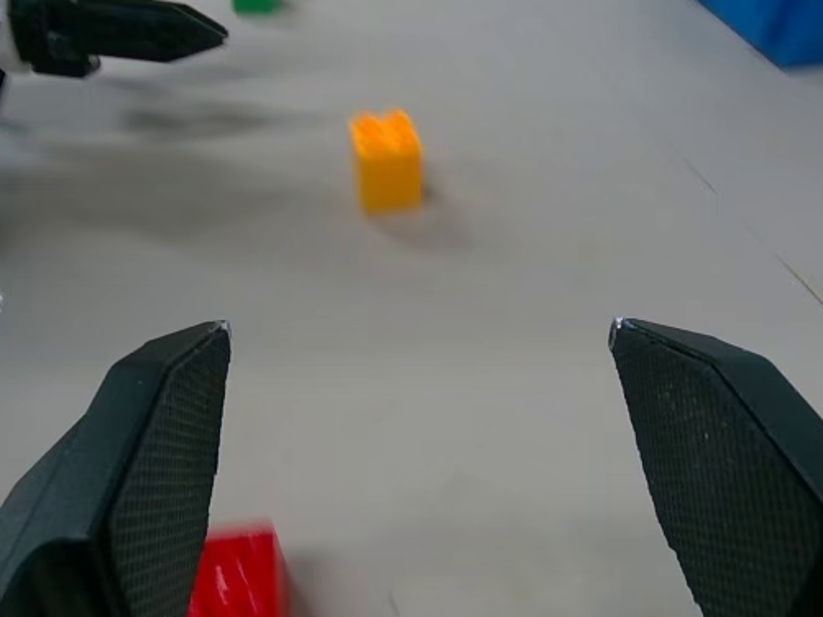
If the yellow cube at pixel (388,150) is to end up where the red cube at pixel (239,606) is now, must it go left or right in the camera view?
left
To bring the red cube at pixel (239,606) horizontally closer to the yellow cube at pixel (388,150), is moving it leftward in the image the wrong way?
yes
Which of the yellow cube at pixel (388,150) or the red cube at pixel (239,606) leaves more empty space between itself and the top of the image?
the red cube
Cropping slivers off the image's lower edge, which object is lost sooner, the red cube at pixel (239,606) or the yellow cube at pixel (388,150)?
the red cube
